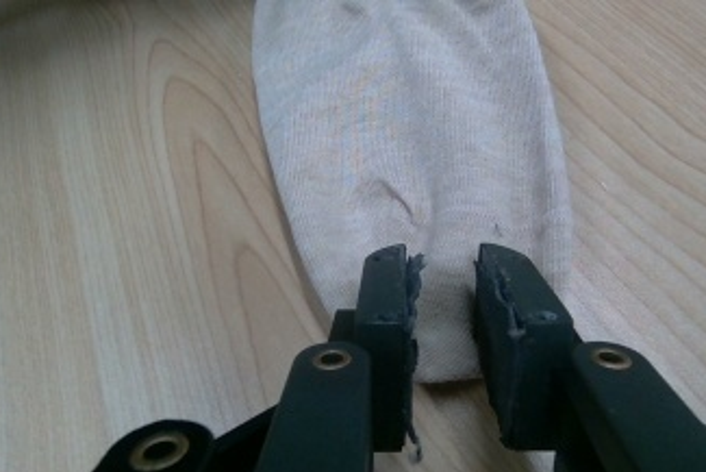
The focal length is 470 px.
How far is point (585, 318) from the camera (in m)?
0.11
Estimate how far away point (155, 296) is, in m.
0.13
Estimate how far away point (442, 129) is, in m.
0.13
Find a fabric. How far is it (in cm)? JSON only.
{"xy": [411, 127], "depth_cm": 13.6}
